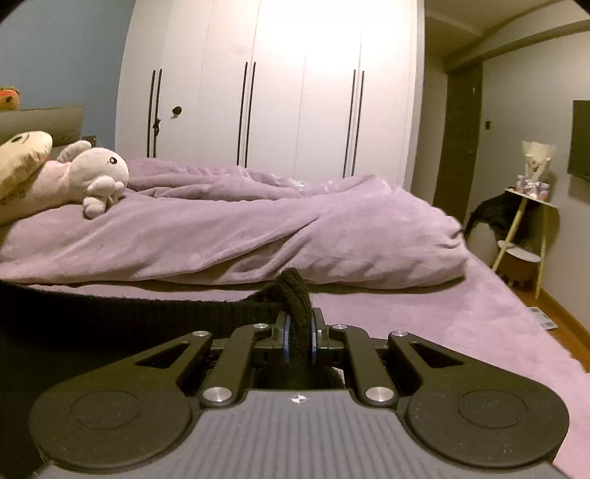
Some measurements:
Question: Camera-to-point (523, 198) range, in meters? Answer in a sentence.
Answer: From the viewpoint of this photo, point (523, 198) is 1.37 m away.

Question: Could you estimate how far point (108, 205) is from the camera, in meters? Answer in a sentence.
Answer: Point (108, 205) appears at a camera distance of 0.55 m.

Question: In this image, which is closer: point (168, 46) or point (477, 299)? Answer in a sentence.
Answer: Of point (168, 46) and point (477, 299), the one in front from the camera's view is point (477, 299).

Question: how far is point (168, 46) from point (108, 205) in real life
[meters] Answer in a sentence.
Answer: The estimated distance from point (168, 46) to point (108, 205) is 1.94 m.

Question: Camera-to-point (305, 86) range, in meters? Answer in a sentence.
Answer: Point (305, 86) appears at a camera distance of 1.72 m.

